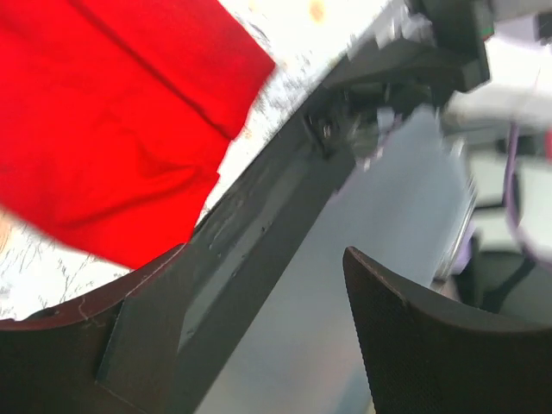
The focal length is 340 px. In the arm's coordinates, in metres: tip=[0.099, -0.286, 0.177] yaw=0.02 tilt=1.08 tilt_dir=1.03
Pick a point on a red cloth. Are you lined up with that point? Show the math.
Red cloth: at (127, 95)
Spot straight below the gripper: (124, 227)
Offset right in the image: about 0.002 m
Offset up in the image: about 0.102 m
Image right, in the arm's axes = (cos(yaw), sin(yaw)) = (cos(0.02), sin(0.02)) = (1.000, 0.020)
Image up, in the arm's axes = (-sin(yaw), cos(yaw)) = (-0.020, 1.000)
Move = offset right * image right + offset up * image up = 0.002 * (1.000, 0.020) + 0.102 * (-0.020, 1.000) = (0.000, 0.102) m
Target = tip + move = (0.099, -0.286) + (0.000, 0.102) = (0.099, -0.184) m
Length of the move = sqrt(0.000^2 + 0.102^2) = 0.102 m
Lined up (within 0.02 m)? 0.102 >= 0.02, so no
